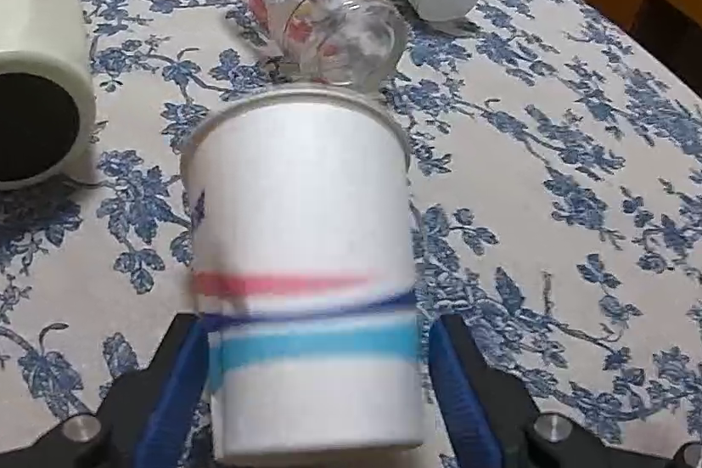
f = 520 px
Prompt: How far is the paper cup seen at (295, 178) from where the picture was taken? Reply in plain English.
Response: The camera is 11.4 cm from the paper cup seen at (295, 178).

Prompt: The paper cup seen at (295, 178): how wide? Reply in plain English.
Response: Close to 5.0 cm.

